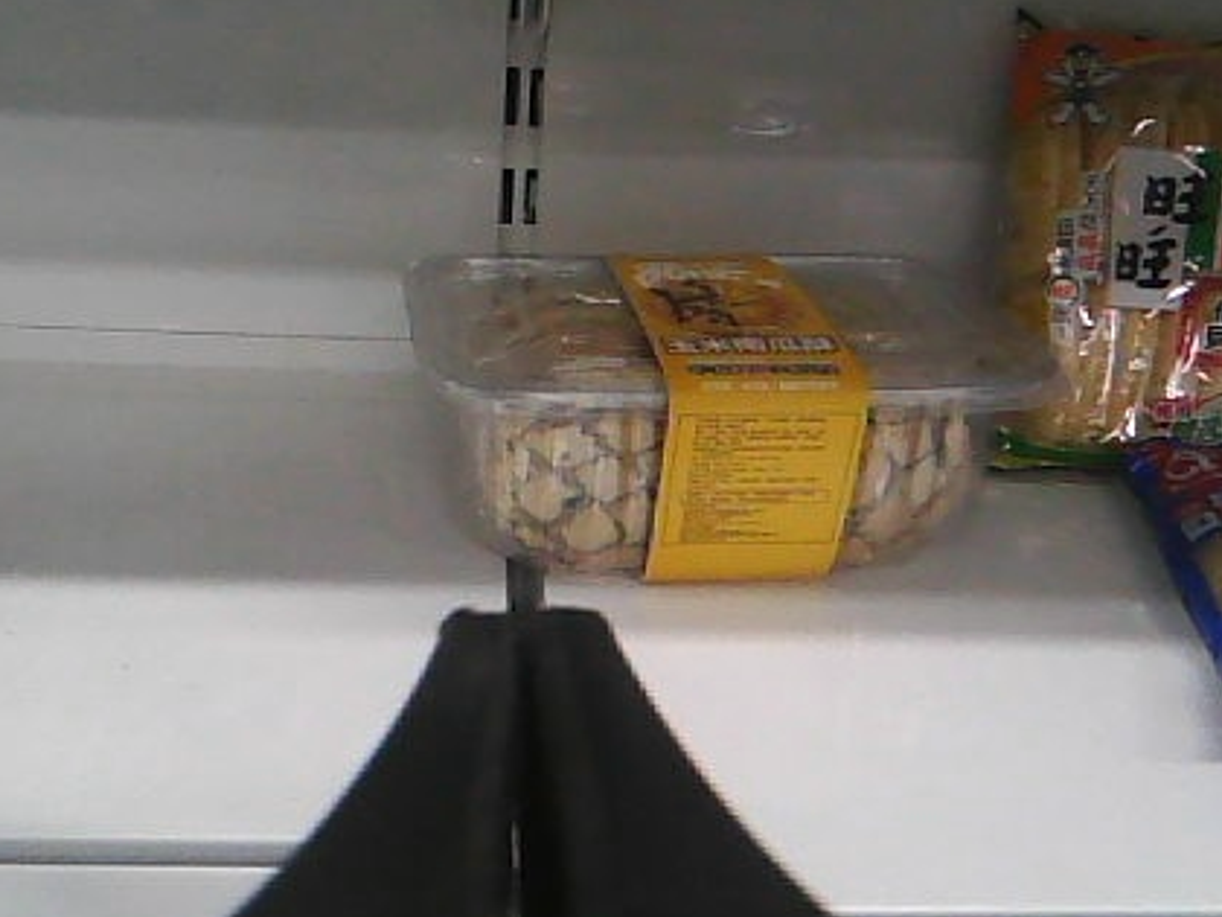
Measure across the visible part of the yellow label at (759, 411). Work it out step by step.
Real size ≈ 6.9 cm
Edges: (671, 422), (867, 399)
Apparent size = √((867 - 671)² + (422 - 399)²) = 197 px
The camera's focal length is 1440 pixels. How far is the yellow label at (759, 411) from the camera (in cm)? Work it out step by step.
Depth = focal length · real size / apparent size = 1440 · 6.9 / 197 = 50.4 cm
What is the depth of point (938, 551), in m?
0.578
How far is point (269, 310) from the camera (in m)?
0.720
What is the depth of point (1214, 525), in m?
0.551
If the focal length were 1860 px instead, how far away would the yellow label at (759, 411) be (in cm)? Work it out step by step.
Depth = focal length · real size / apparent size = 1860 · 6.9 / 197 = 65.1 cm
